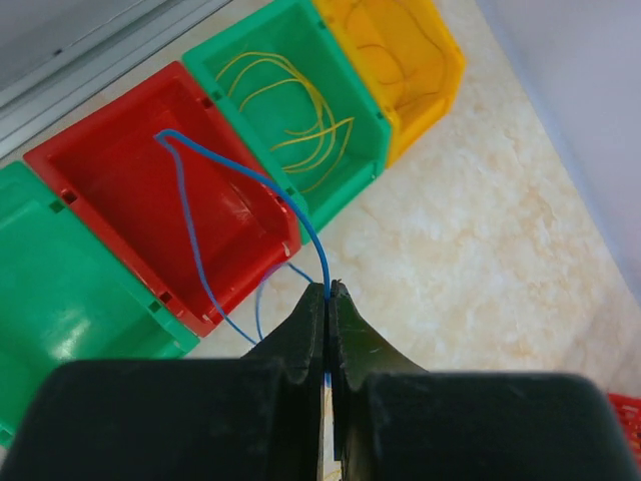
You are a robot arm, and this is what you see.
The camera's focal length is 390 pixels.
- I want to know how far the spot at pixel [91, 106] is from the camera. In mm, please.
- Maybe 319 millimeters.
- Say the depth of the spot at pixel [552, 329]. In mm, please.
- Around 584 millimeters.
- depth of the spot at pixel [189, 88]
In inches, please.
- The depth is 10.9 inches.
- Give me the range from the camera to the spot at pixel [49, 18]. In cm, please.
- It's about 30.7 centimeters away.
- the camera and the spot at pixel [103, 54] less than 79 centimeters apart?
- Yep
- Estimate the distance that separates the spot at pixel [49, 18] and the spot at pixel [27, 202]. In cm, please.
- approx 14.8 centimeters
